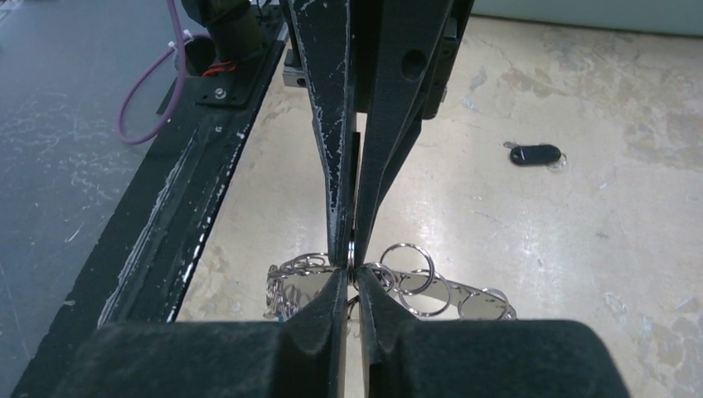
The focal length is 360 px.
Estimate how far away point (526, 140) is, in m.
0.376
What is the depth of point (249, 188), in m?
0.386
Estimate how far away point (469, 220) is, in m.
0.339
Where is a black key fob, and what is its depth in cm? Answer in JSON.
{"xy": [533, 155], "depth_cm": 36.0}
